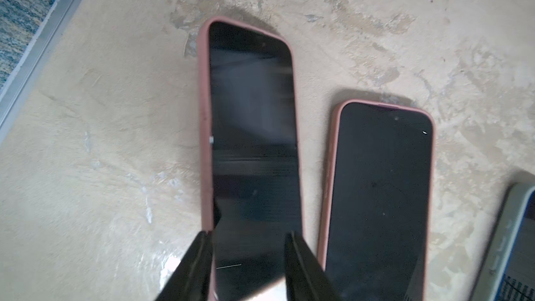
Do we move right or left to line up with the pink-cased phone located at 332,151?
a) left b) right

b

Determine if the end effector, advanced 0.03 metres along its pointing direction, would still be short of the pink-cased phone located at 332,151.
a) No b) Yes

b

